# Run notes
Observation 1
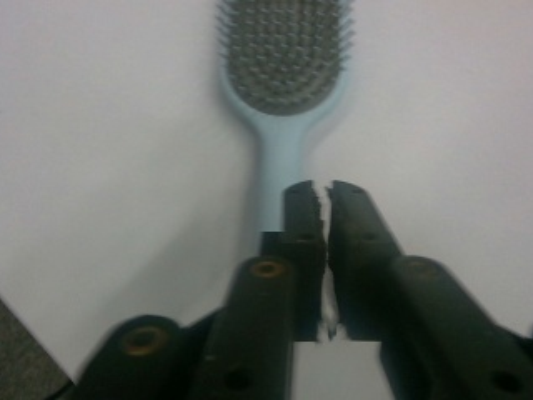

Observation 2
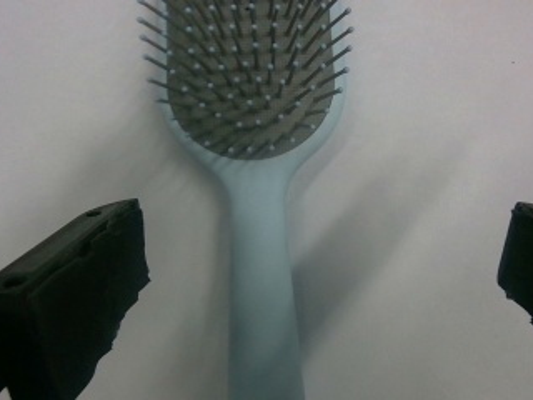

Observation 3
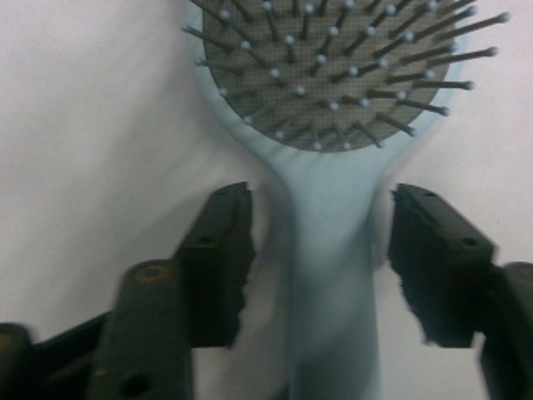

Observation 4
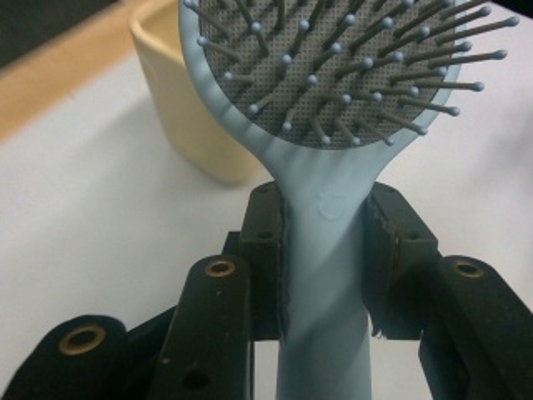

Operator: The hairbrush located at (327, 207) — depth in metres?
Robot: 0.09 metres
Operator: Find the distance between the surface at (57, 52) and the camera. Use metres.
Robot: 0.39 metres
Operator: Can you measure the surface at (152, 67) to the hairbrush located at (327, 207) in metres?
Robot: 0.17 metres
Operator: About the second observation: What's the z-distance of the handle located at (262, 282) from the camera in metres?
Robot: 0.13 metres
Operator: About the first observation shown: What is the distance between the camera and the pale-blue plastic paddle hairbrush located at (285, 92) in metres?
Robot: 0.19 metres
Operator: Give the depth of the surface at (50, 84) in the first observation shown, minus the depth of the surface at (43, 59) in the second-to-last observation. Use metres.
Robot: 0.11 metres
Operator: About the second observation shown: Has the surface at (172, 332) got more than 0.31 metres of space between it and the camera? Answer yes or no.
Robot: no
